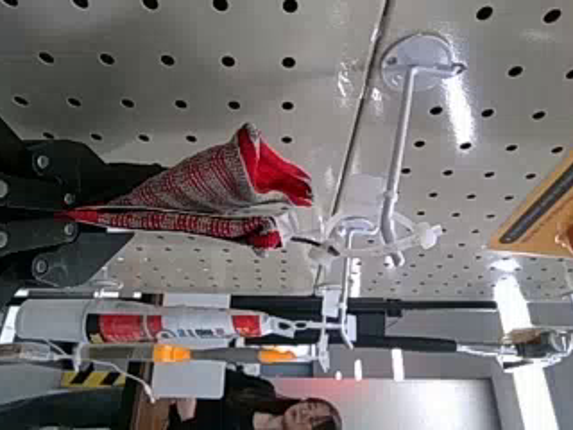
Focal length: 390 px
[INFO] depth of the hook at [401, 135] (inches): 6.4
[INFO] pixel [328, 94] distance to camera (inches): 8.0
[INFO] pixel [290, 90] camera range (inches): 8.0
[INFO] pixel [443, 36] depth (from camera) (inches): 6.8
[INFO] pixel [473, 185] camera distance (inches): 10.9
